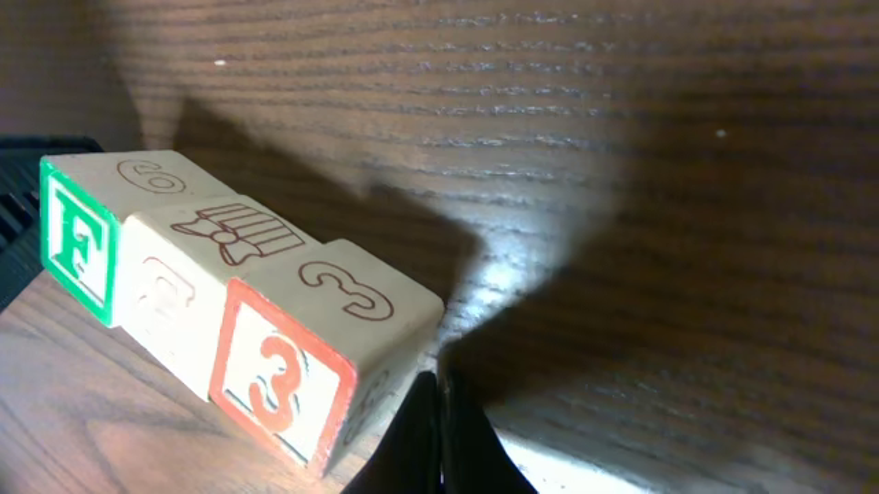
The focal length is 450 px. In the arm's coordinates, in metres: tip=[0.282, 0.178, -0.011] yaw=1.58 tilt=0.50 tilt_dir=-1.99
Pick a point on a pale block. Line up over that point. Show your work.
Pale block: pixel (99, 185)
Going straight down, the gripper lands at: (441, 400)
Error right in the image ≈ -0.069 m
Error up in the image ≈ 0.046 m
Image right, in the arm's axes = (cos(yaw), sin(yaw)) = (cos(1.58), sin(1.58)) = (-0.009, 1.000)
Image up, in the arm's axes = (-sin(yaw), cos(yaw)) = (-1.000, -0.009)
Move = error right · image right + error up · image up = -0.069 · (-0.009, 1.000) + 0.046 · (-1.000, -0.009) = (-0.045, -0.069) m
Goal = tip + move = (0.282, 0.178) + (-0.045, -0.069) = (0.237, 0.109) m
Length of the move = √((-0.045)² + (-0.069)²) = 0.082 m
Lined up to begin with (within 0.02 m)? 0.082 ≥ 0.02, so no
